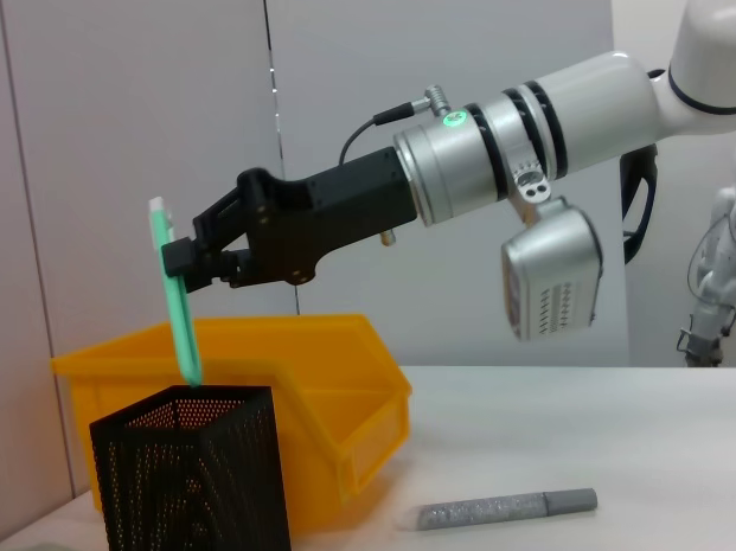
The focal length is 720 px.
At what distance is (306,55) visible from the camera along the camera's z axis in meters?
0.887

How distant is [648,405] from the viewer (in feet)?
2.143

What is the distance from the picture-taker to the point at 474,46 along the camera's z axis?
837mm

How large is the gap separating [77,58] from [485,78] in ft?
1.465

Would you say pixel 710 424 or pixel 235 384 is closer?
pixel 235 384

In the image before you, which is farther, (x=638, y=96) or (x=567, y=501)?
(x=567, y=501)

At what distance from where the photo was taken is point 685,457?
535 millimetres

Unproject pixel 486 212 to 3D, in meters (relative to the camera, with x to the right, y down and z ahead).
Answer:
(0.141, -0.075, 0.860)

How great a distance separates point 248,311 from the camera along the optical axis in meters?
0.829

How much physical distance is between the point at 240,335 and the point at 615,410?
33.7 centimetres

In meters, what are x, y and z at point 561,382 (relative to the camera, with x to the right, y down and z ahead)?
(0.199, 0.110, 0.748)

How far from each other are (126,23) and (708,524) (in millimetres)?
609

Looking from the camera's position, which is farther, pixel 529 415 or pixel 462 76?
pixel 462 76

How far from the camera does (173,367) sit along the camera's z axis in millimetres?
470

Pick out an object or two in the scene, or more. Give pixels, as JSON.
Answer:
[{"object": "green art knife", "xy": [173, 300]}]

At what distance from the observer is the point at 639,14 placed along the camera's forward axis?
2.332 meters

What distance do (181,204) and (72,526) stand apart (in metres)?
0.322

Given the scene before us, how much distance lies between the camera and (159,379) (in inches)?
18.86
